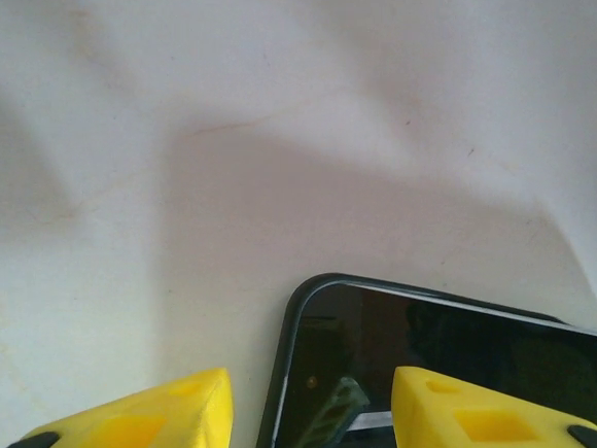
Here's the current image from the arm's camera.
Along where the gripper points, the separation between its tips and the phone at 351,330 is 2.6 cm.
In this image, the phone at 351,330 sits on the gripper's right.
